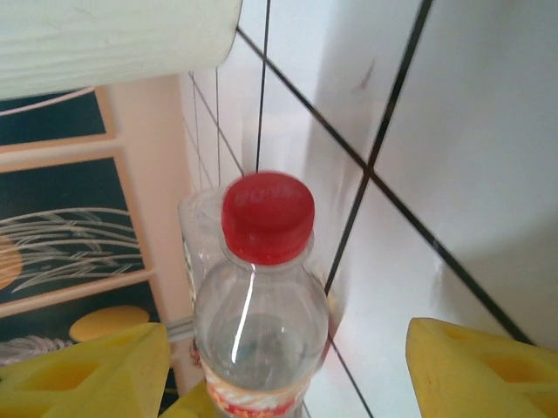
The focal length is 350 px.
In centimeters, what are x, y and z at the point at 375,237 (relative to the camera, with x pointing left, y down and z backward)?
(-3.4, 0.9, -12.3)

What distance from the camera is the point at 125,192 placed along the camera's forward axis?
61.0cm

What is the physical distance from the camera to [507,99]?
0.069 metres

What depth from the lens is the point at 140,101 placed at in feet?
1.677

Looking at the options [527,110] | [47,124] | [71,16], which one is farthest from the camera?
[47,124]

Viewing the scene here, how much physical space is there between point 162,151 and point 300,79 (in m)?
0.481

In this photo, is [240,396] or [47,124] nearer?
[240,396]

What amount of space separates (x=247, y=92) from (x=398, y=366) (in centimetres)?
17.5

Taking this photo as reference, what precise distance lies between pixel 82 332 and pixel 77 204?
0.418 meters

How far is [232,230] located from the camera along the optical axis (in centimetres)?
10.2

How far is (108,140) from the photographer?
20.98 inches

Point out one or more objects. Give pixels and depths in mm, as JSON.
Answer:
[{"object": "red-capped bottle", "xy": [261, 331], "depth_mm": 135}]

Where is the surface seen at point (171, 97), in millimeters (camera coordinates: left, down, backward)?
(164, -176, -525)

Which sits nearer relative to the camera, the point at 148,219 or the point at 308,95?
the point at 308,95

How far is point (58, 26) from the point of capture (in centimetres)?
16.7

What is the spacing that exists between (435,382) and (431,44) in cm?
8.0

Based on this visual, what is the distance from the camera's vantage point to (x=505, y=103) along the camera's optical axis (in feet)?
0.230

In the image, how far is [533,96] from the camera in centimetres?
6.5
